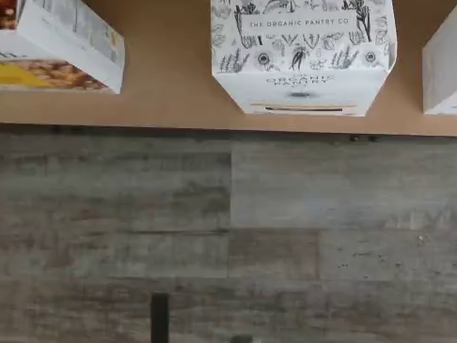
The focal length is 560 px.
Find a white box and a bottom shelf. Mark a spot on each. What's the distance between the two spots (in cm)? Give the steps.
White box: at (304, 46), depth ≈ 37.5 cm
Bottom shelf: at (168, 92), depth ≈ 56.3 cm
Difference in the image plane ≈ 13.4 cm
Depth difference = 56.3 − 37.5 = 18.8 cm
Total distance = √(difference in the image plane² + depth difference²) = √(13.4² + 18.8²) = 23.1 cm
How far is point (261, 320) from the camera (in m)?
0.601
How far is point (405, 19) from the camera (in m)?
0.564
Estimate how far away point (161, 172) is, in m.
0.627
